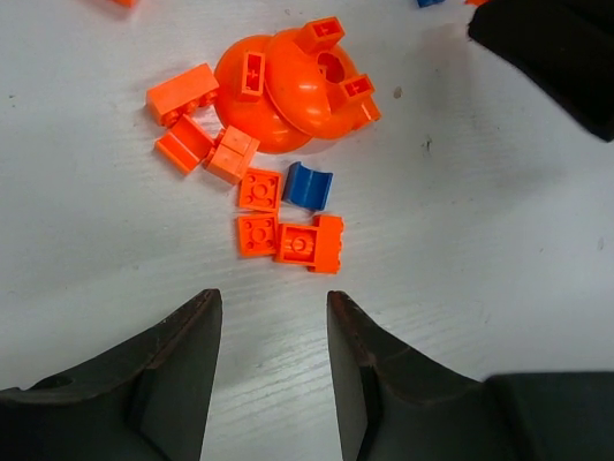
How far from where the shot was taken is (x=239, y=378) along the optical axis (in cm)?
17.5

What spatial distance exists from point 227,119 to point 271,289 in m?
0.069

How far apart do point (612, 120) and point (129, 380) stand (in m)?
0.158

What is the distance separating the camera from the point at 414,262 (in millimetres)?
205

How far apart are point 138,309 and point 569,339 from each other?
0.215 metres

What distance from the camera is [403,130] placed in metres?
0.205

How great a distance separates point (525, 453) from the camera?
1.29 inches

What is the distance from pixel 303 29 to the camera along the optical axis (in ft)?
0.540

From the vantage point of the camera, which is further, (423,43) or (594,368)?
(594,368)

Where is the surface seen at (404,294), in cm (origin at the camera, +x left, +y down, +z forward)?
(-4.4, 2.9, 20.3)

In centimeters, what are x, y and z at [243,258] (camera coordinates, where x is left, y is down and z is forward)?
(2.5, 1.1, 17.8)

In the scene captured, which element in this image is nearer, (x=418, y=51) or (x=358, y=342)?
(x=358, y=342)

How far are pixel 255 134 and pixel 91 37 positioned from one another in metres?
0.067

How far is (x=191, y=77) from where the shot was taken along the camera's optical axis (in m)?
0.158

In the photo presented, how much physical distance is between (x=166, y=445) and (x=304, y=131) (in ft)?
0.399

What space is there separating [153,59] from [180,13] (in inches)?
0.83

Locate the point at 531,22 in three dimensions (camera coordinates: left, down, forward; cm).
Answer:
(-8.2, -7.6, 16.9)

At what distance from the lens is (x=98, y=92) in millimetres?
161

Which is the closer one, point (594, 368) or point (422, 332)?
point (422, 332)

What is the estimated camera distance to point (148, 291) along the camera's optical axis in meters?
0.165

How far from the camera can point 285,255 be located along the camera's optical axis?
178 mm

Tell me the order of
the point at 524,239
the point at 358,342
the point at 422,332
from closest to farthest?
the point at 358,342 → the point at 422,332 → the point at 524,239

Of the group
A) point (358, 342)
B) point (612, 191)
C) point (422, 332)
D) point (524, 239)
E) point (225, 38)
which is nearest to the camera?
point (358, 342)
